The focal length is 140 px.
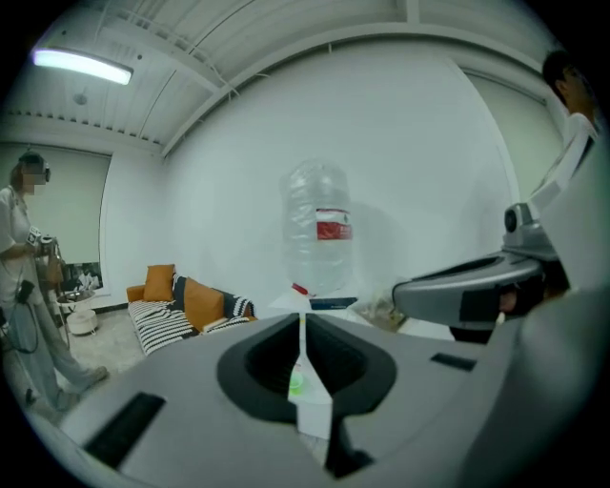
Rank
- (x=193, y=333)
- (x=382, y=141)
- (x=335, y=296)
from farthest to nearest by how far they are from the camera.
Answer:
(x=193, y=333)
(x=382, y=141)
(x=335, y=296)

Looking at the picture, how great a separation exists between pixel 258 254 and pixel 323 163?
0.676 metres

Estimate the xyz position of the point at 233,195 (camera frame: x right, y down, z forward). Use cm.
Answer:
(-55.1, -37.5, 101.0)

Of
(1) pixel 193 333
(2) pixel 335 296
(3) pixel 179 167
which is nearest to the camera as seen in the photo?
(2) pixel 335 296

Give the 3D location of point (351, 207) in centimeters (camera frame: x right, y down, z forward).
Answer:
(22.2, -18.3, 67.6)

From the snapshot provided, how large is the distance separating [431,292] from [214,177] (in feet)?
5.061

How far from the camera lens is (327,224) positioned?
1.440 feet

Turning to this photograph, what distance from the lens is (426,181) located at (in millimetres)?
531

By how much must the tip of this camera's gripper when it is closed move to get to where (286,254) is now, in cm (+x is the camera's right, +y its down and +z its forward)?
(-7.7, -2.0, 39.4)

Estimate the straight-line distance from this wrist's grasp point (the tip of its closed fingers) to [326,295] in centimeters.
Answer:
39.0

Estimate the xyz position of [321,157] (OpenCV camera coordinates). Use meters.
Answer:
(0.089, -0.489, 0.735)

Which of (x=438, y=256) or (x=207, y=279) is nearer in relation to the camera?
(x=438, y=256)

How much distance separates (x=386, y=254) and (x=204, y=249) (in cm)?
141.7

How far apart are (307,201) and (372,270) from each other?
1.442 feet

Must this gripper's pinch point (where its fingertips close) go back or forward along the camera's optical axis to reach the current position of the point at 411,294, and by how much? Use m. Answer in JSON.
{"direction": "back", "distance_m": 0.026}

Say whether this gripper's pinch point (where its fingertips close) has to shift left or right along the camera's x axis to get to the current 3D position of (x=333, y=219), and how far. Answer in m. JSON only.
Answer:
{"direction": "right", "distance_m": 0.077}

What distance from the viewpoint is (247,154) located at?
0.967 metres

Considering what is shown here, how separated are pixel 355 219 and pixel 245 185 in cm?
80.1

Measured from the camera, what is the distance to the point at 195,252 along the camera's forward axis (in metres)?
1.240

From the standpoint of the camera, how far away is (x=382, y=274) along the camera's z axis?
2.007 feet

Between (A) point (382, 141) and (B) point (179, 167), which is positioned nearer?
(A) point (382, 141)

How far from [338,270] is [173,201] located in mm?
2343

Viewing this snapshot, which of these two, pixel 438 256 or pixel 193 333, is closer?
pixel 438 256

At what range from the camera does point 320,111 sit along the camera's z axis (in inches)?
28.78

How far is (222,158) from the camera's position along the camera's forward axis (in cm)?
110.0

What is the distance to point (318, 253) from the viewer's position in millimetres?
445

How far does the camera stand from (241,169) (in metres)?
0.987
